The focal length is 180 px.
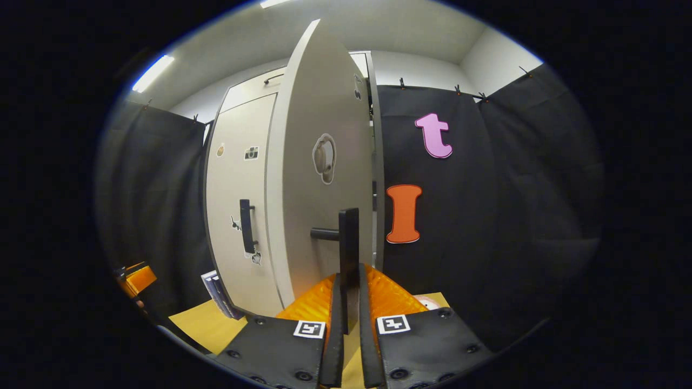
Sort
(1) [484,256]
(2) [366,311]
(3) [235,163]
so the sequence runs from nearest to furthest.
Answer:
(2) [366,311]
(3) [235,163]
(1) [484,256]

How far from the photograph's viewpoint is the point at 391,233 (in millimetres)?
335

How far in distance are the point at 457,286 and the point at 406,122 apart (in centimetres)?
44.3

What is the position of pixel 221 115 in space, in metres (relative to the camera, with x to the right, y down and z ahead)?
(-0.176, -0.133, 0.168)

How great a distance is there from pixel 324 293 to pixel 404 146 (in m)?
0.33

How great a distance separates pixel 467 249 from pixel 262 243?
0.38 m

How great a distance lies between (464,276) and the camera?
0.29m

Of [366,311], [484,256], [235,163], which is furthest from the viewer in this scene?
[484,256]

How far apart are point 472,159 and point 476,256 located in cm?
24.2

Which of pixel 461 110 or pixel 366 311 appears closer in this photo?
pixel 366 311

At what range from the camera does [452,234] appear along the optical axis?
1.004 ft

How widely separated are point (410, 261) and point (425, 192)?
16.7cm

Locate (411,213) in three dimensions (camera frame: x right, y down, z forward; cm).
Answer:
(12.7, 3.2, 32.7)

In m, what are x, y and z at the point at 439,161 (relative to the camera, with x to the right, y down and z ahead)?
(0.191, -0.087, 0.314)

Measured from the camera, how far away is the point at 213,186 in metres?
0.17

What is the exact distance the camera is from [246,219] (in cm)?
14.5

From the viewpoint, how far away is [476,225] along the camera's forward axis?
0.29 metres

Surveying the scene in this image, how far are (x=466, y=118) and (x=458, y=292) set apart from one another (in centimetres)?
46.8

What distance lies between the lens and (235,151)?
0.531 ft

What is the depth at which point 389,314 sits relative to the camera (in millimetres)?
63

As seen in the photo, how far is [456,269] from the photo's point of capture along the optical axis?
0.985ft

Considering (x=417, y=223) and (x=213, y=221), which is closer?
(x=213, y=221)

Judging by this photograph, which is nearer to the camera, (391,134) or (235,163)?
(235,163)
